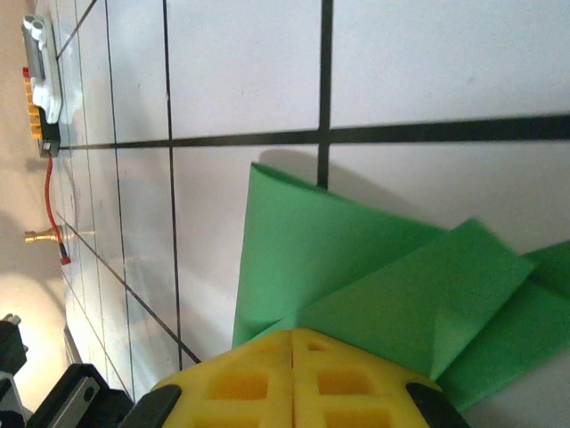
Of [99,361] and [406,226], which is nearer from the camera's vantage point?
[406,226]

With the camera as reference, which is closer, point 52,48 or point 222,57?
point 222,57

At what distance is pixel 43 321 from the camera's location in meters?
0.634

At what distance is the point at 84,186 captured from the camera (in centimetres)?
34.9

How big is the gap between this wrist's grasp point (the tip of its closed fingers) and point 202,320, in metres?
0.073

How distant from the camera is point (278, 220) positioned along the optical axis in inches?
3.70

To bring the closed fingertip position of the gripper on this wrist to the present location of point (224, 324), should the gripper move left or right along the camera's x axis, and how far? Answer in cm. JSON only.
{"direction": "left", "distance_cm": 2.6}

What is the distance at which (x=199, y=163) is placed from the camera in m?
0.142

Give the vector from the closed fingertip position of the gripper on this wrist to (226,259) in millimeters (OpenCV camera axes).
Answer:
(-24, -19, 39)

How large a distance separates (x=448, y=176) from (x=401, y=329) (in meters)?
0.031

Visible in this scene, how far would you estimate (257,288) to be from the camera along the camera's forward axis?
0.105 meters

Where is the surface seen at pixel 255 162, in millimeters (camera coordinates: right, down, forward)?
(-9, -17, 108)

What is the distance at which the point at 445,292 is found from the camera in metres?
0.063

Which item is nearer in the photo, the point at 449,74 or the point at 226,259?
the point at 449,74

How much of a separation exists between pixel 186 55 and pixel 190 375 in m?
0.123

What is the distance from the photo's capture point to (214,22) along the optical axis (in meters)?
0.122

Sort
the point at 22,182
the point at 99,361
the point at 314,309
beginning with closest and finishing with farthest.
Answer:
the point at 314,309, the point at 99,361, the point at 22,182

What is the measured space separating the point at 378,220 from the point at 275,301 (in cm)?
4.1

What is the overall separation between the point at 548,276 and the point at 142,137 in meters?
0.193

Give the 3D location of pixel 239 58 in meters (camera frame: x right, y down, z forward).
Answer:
(-0.015, -0.051, 0.112)

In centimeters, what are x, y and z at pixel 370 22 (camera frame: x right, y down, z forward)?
(1.8, -4.1, 7.3)

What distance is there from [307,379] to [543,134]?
5.6cm

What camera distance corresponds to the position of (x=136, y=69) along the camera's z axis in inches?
7.50

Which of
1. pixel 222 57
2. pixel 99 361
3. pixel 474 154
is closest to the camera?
pixel 474 154

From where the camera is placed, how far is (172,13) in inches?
5.82

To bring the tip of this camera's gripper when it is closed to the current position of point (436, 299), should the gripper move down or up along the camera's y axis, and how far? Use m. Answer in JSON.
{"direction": "up", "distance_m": 0.019}
